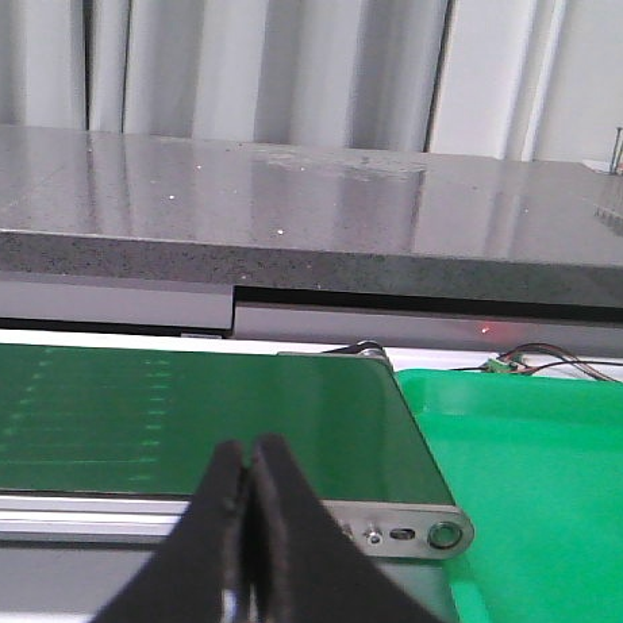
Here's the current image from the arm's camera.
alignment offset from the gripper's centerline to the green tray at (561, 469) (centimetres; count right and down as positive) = +21.6, +19.8
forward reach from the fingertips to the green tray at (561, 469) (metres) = 0.302
